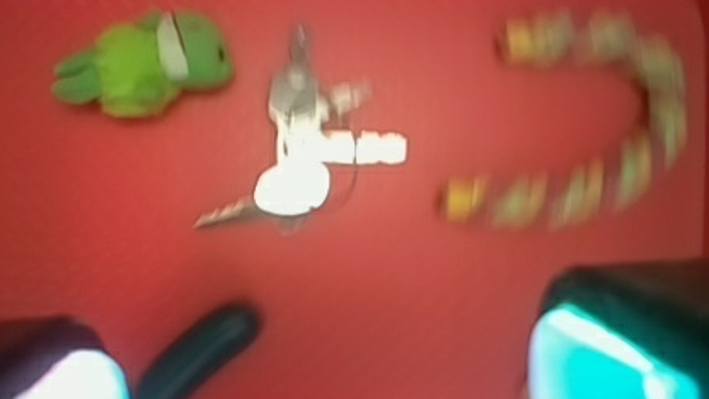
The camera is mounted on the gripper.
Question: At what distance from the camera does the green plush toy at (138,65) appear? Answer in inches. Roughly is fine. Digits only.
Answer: 9

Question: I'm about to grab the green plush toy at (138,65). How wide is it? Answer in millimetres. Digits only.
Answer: 41

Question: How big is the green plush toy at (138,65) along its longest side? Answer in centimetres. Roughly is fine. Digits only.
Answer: 8

